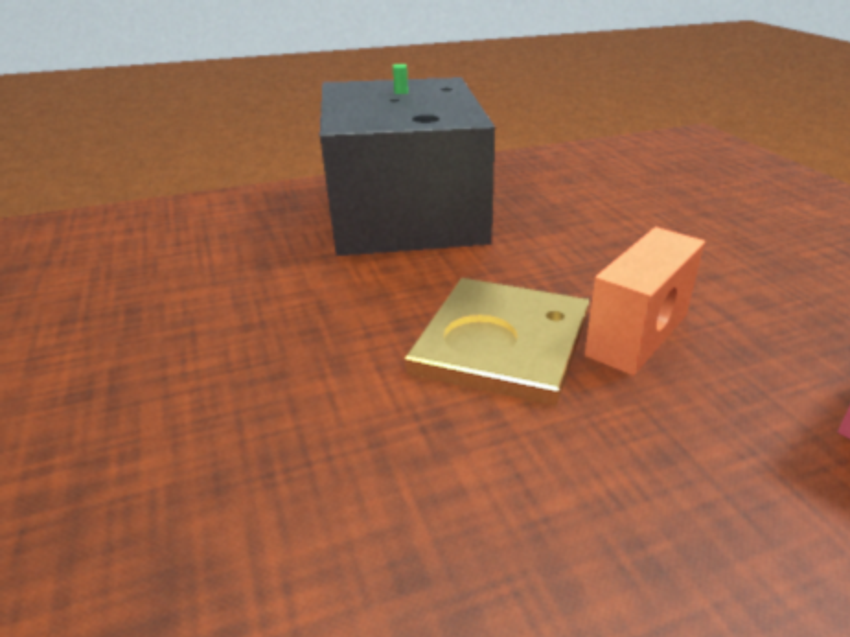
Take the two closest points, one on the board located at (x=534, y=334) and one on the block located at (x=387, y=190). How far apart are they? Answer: about 0.051 meters
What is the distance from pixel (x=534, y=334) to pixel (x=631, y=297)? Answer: about 0.048 meters
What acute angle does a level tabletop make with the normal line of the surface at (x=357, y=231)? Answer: about 0°
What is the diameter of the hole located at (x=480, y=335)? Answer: about 0.033 meters
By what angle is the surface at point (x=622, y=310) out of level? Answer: about 90°
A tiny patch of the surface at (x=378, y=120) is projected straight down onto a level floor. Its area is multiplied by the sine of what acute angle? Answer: about 90°
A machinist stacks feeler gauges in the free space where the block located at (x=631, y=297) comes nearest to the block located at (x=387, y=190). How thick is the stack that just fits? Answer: about 0.097 meters
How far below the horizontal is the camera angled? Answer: about 33°
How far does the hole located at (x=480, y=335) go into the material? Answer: about 0.004 meters
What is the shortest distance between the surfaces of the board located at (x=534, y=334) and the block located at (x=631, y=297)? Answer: about 0.005 meters
